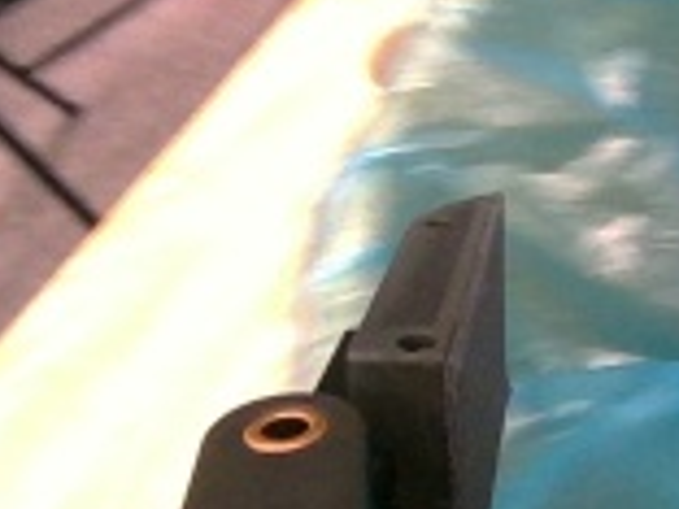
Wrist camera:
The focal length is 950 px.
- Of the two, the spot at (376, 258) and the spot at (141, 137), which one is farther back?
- the spot at (141, 137)
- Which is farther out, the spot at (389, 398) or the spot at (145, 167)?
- the spot at (145, 167)
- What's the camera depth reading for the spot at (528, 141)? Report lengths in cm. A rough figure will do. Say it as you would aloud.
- sixteen centimetres
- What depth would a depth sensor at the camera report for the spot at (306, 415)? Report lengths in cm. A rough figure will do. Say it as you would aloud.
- eight centimetres
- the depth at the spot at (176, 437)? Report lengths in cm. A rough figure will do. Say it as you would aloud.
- forty centimetres
